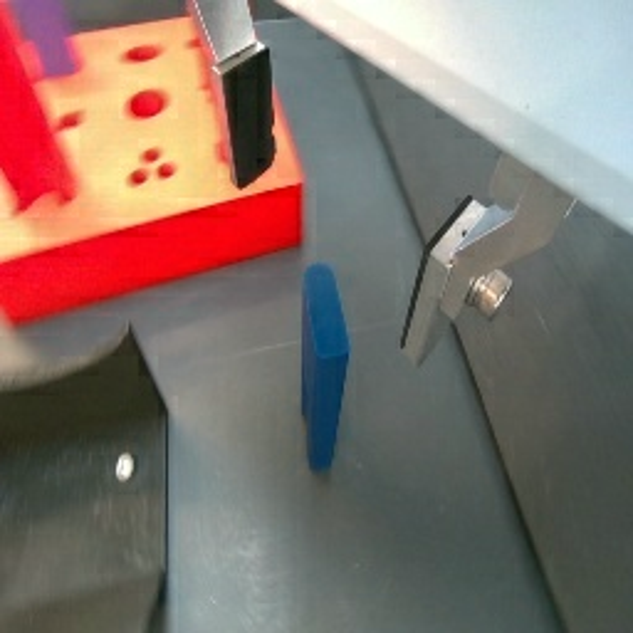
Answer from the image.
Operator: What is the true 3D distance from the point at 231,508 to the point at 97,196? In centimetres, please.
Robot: 19.0
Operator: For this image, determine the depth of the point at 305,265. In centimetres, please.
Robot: 31.6
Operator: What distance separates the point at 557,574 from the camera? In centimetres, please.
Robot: 20.5
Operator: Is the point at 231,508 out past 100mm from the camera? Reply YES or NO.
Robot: YES
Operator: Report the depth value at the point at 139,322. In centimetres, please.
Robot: 28.8
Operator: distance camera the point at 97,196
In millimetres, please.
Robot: 276
